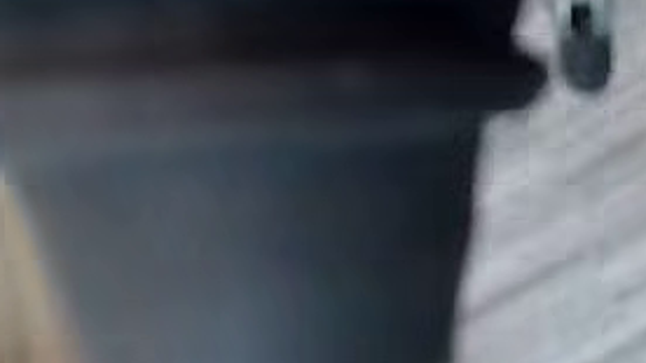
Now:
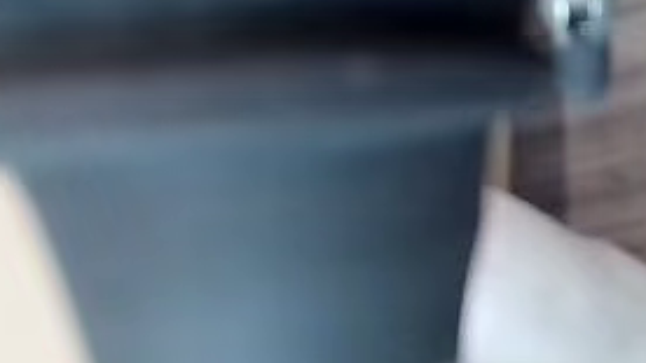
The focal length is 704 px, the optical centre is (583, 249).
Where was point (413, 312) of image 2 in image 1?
on the gripper
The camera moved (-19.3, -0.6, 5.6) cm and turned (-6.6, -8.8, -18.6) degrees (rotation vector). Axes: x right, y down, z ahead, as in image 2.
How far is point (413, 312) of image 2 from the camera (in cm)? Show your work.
Match in image 1: it moves with the camera, so can't triangulate
Depth by eye: about 7.5 cm
